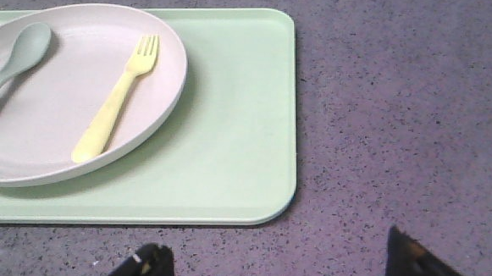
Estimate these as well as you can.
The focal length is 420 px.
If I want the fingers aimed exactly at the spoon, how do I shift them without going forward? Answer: left 23.7 centimetres, up 2.8 centimetres
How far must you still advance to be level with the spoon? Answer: roughly 32.3 centimetres
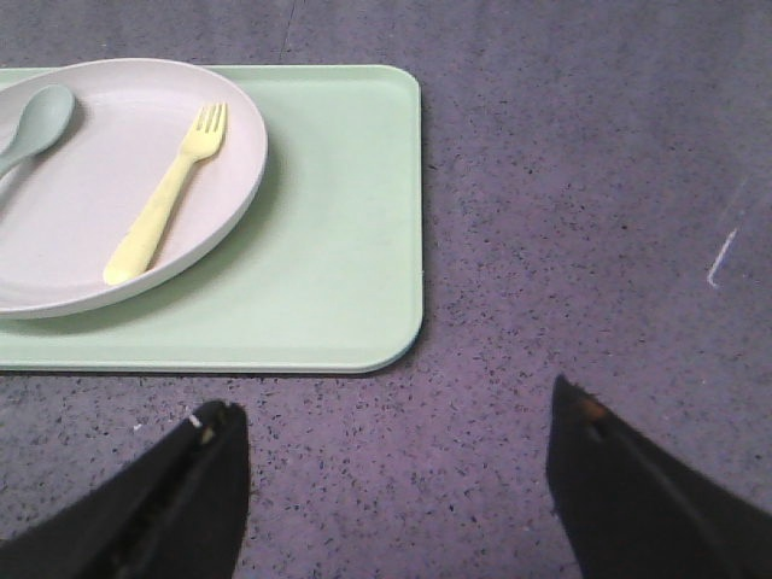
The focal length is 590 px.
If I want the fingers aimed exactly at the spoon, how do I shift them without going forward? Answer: left 23.7 centimetres, up 3.0 centimetres
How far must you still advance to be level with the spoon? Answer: roughly 32.6 centimetres
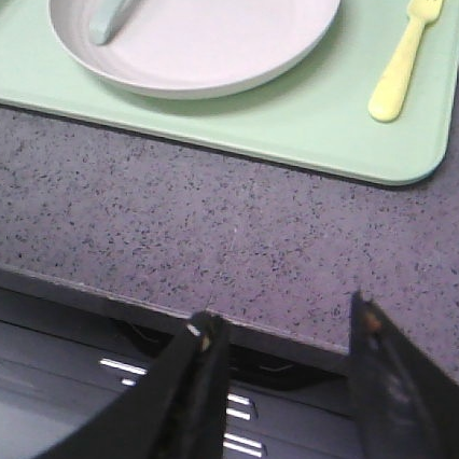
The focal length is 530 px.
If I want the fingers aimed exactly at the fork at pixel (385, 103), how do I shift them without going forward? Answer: right 7.1 centimetres, up 0.5 centimetres
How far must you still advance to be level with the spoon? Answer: roughly 34.6 centimetres
